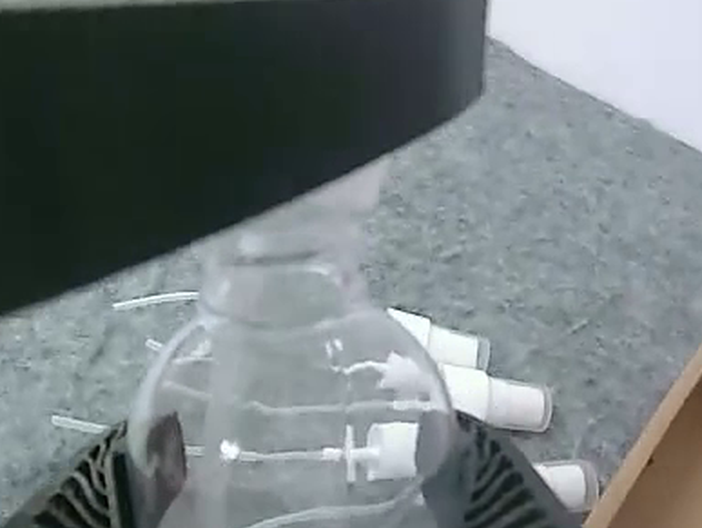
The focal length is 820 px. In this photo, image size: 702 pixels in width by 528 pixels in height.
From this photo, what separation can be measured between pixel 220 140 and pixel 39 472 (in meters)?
0.23

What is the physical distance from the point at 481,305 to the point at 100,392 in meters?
0.16

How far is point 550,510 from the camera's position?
0.10 metres

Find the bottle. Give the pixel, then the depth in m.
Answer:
(283,498), 0.105 m

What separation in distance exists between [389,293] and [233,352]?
0.24m

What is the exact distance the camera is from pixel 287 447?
0.10 metres

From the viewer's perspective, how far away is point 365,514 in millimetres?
106

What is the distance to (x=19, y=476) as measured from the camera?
25.8cm

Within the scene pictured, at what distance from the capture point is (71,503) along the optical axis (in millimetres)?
99

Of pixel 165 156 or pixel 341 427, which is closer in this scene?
pixel 165 156

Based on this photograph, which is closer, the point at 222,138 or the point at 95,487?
the point at 222,138

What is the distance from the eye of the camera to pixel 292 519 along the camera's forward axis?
105 millimetres

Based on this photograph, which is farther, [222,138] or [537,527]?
[537,527]

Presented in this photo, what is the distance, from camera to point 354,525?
0.11 metres

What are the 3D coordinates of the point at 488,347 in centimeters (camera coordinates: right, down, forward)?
(5.4, 3.3, 32.3)

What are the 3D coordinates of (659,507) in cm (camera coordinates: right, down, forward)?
(10.8, 8.5, 28.9)

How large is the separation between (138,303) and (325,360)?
222 millimetres

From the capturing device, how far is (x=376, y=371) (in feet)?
0.35
